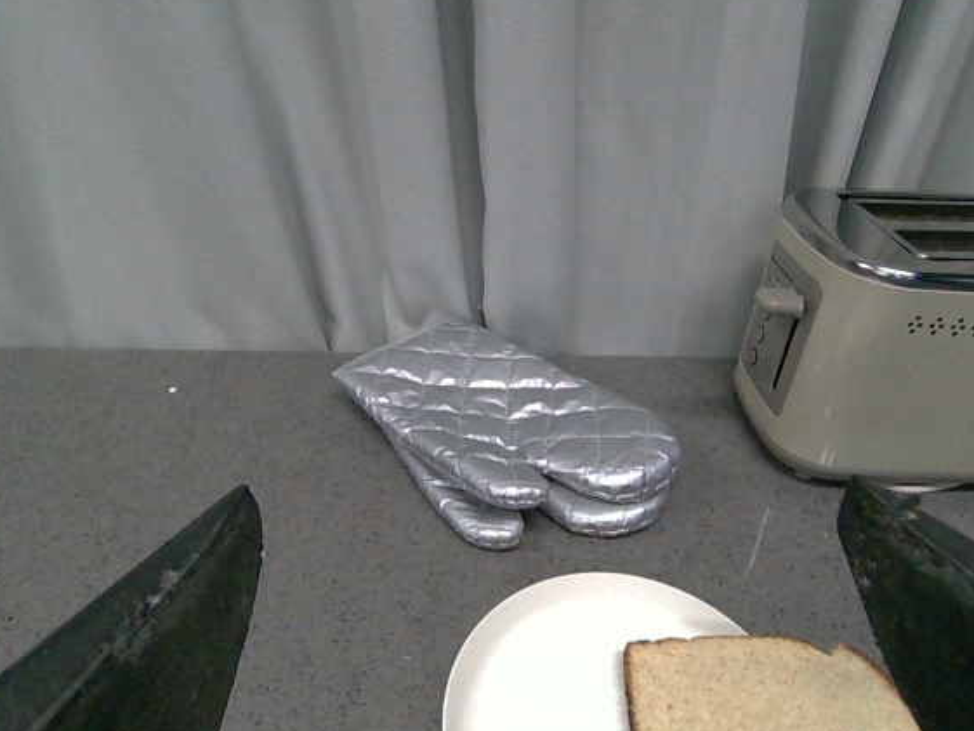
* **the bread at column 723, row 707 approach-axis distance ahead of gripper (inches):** 6
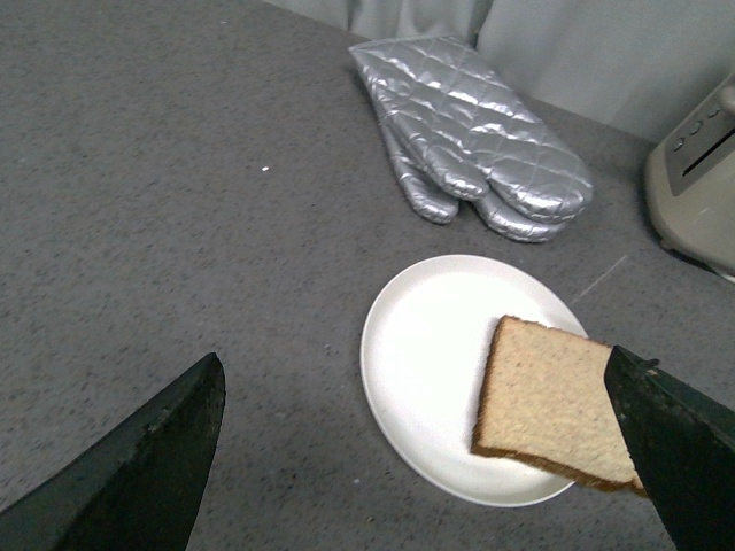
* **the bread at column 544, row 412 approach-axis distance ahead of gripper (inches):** 6
